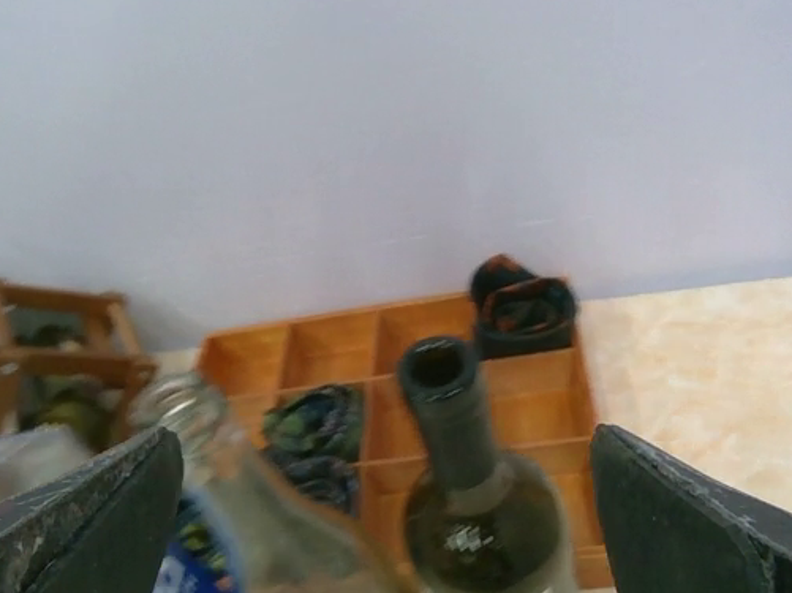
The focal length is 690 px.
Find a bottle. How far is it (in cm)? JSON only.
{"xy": [484, 514], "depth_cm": 27.4}
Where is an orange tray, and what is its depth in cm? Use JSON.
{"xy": [266, 362], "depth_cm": 67.0}
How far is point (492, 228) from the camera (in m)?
0.585
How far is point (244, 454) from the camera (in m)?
0.257
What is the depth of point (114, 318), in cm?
64.4
